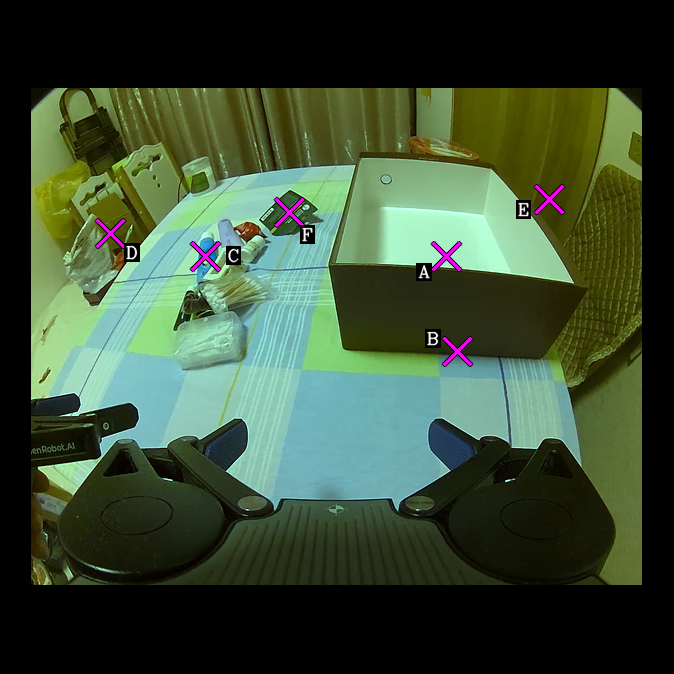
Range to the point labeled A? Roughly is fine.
40 cm

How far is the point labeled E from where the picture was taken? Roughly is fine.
63 cm

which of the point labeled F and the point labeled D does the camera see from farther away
the point labeled D

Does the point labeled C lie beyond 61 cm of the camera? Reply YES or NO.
NO

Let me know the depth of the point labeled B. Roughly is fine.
29 cm

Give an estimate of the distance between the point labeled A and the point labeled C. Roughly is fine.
40 cm

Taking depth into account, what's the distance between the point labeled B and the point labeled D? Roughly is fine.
154 cm

